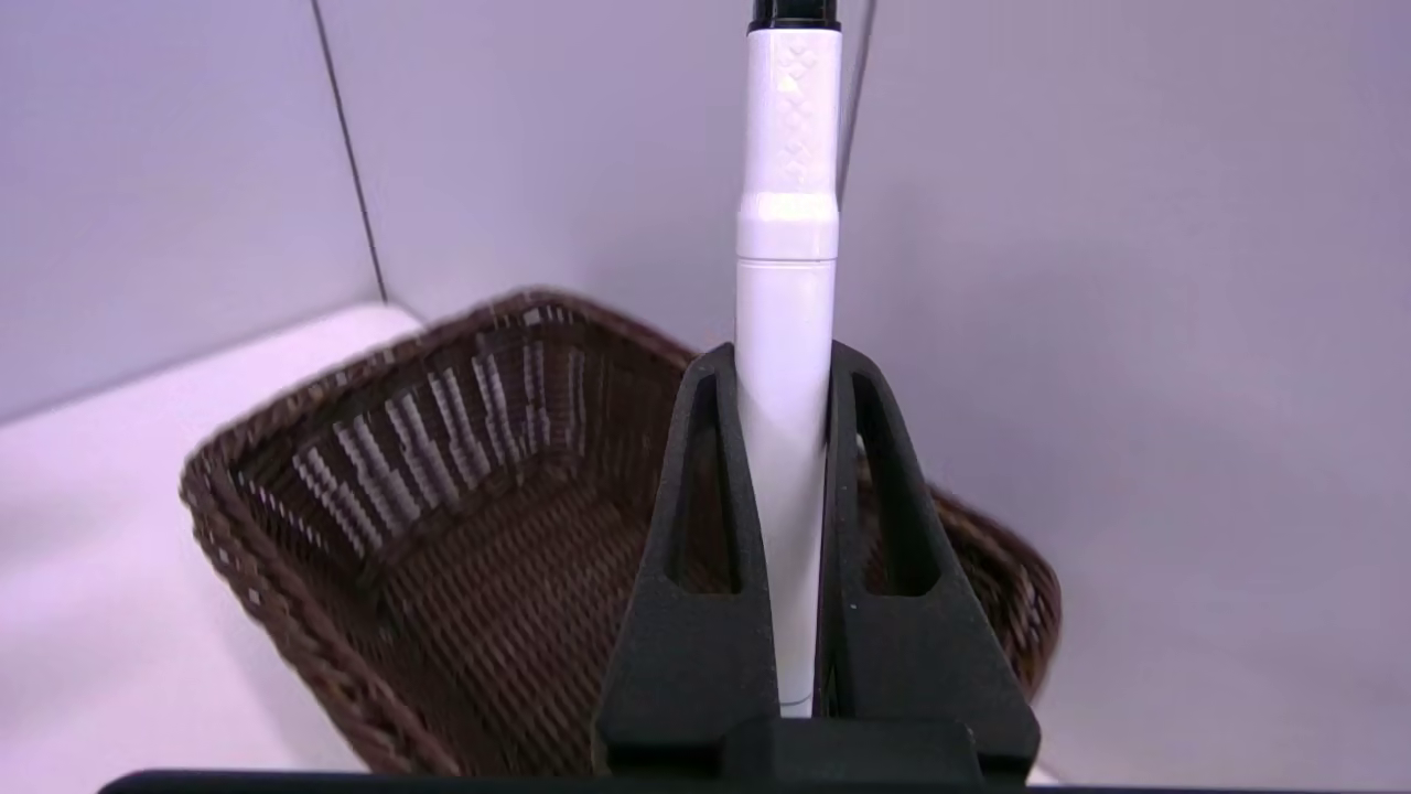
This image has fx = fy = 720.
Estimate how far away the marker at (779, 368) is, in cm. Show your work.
Actual span ~ 1.4 cm
Endpoints: (735, 367), (829, 371)
Apparent span = sqrt((829 - 735)**2 + (371 - 367)**2) = 94 px
Depth = focal length * actual span / apparent span = 720 * 1.4 / 94 = 10.7 cm
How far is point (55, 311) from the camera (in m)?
0.43
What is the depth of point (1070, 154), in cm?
19.8
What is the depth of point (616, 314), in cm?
36.7
